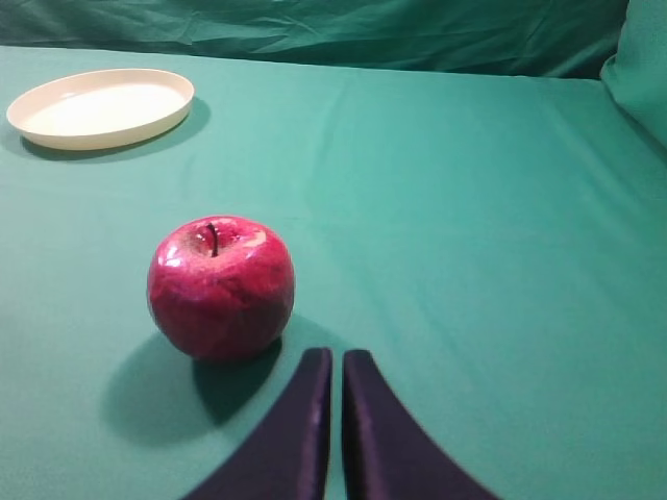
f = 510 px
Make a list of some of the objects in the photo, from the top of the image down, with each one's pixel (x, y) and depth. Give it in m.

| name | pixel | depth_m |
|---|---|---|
| beige plate | [106, 108] | 0.575 |
| red apple | [220, 288] | 0.250 |

